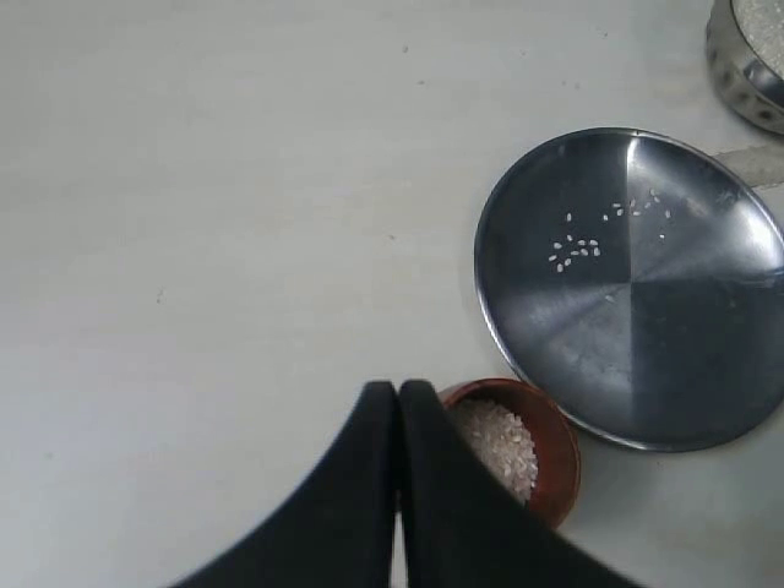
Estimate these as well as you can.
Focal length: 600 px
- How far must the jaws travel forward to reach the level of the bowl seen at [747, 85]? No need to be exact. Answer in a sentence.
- The approach depth from the fingertips to the bowl seen at [747, 85] is about 0.30 m.
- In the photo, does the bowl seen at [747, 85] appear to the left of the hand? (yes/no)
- No.
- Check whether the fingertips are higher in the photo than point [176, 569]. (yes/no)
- Yes.
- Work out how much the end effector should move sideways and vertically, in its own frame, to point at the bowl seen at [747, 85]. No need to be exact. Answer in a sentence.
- In gripper coordinates, pointing the fingers straight at the bowl seen at [747, 85] calls for a shift of 0.22 m right and 0.04 m up.
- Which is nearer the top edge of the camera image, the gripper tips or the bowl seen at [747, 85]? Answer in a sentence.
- The bowl seen at [747, 85] is nearer the top of the camera image than the gripper tips.
